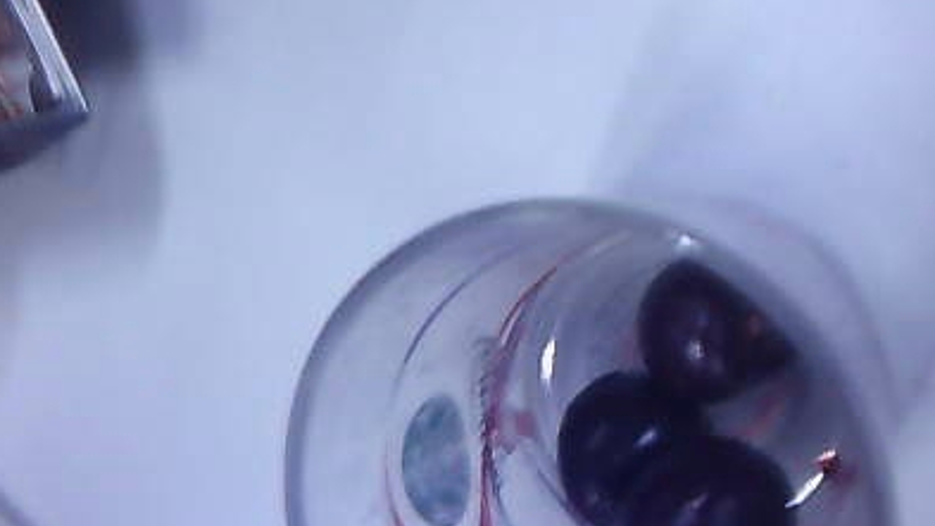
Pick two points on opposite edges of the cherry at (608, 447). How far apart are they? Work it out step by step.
True size ≈ 2.5 cm
Opposite edges: (568, 495), (658, 391)
Apparent size = √((658 − 568)² + (495 − 391)²) = 138 px
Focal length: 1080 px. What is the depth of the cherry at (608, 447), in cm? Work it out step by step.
Distance from the camera = focal length × true size / apparent size = 1080 × 2.5 / 138 = 19.6 cm
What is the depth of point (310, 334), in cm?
24.9
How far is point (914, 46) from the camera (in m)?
0.202
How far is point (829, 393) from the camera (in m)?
0.208
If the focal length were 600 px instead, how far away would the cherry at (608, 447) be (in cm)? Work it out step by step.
Distance from the camera = focal length × true size / apparent size = 600 × 2.5 / 138 = 10.9 cm
